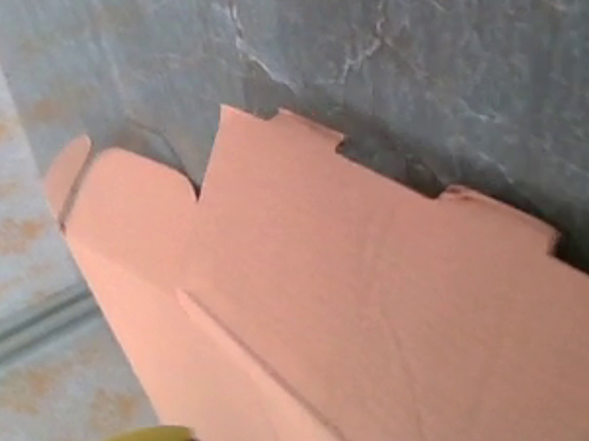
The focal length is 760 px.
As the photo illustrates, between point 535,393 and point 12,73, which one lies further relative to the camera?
point 12,73

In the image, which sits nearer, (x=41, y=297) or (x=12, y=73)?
(x=12, y=73)

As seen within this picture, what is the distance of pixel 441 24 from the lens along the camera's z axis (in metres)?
0.091

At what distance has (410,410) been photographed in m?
0.105

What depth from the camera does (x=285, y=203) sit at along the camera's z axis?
0.136 meters

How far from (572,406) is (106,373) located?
0.778 m

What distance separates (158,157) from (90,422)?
0.604 metres

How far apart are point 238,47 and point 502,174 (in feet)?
0.240

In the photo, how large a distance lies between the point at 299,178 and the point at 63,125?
11.87 inches

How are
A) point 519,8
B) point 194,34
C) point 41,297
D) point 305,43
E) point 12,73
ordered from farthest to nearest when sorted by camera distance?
1. point 41,297
2. point 12,73
3. point 194,34
4. point 305,43
5. point 519,8

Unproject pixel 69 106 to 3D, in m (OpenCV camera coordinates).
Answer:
(-0.102, -0.053, 0.360)

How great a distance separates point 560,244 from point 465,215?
0.015m

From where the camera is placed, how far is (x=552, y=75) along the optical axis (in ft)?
0.259

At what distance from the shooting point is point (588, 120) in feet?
0.254

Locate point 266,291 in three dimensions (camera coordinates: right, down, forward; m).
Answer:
(-0.005, 0.012, 0.136)

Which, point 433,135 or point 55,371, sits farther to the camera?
point 55,371

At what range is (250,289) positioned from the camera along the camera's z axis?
0.461 ft

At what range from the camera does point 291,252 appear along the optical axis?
0.435 feet

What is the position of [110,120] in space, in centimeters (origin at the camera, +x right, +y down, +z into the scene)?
(-6.8, -3.8, 29.4)

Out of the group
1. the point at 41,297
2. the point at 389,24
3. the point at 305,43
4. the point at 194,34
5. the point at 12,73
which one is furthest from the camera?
the point at 41,297

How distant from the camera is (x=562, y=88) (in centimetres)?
7.8

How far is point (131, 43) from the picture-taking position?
219 millimetres
